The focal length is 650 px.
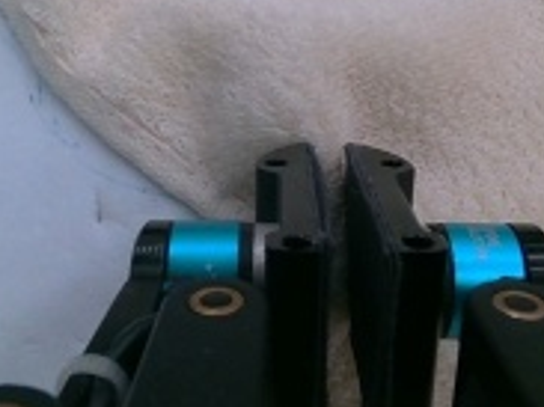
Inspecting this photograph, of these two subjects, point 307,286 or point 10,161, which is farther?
point 10,161

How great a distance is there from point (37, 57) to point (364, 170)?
0.226 feet

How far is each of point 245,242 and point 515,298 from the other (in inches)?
1.29

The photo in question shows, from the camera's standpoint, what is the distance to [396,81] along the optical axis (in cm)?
11.1

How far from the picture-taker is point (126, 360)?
0.07 metres

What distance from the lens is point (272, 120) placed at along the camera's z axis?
0.10 meters

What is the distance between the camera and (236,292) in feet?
0.24

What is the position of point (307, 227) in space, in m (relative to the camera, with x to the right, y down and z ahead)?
(0.004, 0.003, 0.080)

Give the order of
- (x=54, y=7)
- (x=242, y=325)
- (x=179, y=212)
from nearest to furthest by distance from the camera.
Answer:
(x=242, y=325) < (x=179, y=212) < (x=54, y=7)

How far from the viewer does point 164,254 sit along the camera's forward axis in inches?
3.22

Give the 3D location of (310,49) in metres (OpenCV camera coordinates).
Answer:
(0.007, -0.026, 0.109)

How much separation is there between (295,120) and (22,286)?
0.05 meters

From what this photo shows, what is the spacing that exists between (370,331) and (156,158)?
0.04 metres

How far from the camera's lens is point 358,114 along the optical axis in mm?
108

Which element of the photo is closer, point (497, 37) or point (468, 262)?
point (468, 262)

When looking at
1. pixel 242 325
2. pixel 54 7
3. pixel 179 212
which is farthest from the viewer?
pixel 54 7

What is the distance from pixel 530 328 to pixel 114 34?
0.282 feet

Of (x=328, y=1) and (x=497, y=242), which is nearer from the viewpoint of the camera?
(x=497, y=242)

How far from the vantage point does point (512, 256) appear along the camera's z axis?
8.1cm

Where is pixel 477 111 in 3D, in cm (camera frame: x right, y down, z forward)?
(3.5, -1.6, 11.0)

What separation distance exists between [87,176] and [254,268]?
49 mm

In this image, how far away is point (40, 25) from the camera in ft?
0.39

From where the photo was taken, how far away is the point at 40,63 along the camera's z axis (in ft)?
0.40
